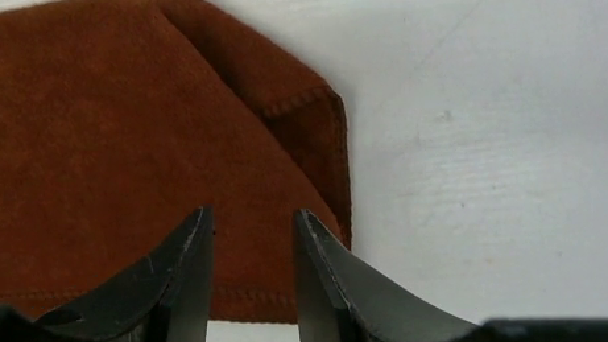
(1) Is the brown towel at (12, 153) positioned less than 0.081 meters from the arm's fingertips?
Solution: No
